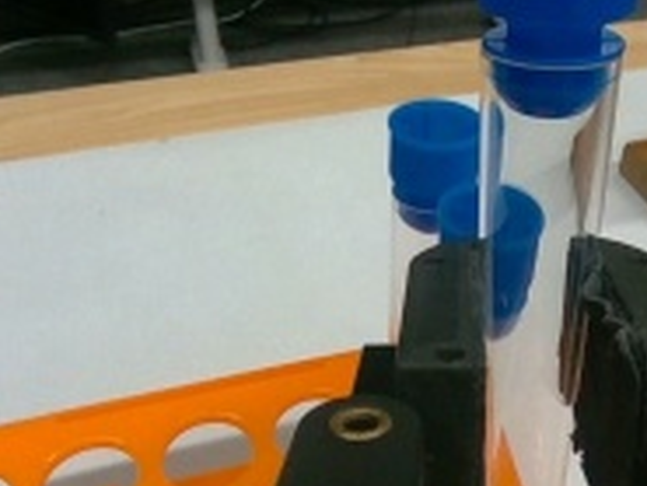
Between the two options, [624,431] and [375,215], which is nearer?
[624,431]

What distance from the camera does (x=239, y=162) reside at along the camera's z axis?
0.332 m

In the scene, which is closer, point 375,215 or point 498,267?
point 498,267

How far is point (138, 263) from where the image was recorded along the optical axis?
283 millimetres

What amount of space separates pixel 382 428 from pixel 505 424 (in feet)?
0.076

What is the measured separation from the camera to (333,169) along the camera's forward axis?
0.328 metres

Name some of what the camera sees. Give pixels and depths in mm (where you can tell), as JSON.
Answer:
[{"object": "orange rack", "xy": [68, 473]}, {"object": "upright test tube", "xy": [547, 316], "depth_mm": 77}]

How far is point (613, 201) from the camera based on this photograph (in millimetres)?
303

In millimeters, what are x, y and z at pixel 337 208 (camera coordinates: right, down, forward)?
(7, -14, 305)

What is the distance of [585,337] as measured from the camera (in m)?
0.080

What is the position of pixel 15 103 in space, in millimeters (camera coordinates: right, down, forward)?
(-151, -70, 418)

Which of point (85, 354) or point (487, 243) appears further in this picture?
point (85, 354)

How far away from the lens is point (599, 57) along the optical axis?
0.062m

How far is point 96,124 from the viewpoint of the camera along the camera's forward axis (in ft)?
1.312

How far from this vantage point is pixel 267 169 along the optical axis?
0.329 meters

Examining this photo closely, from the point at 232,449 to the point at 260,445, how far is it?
61 millimetres

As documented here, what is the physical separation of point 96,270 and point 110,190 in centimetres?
4.9
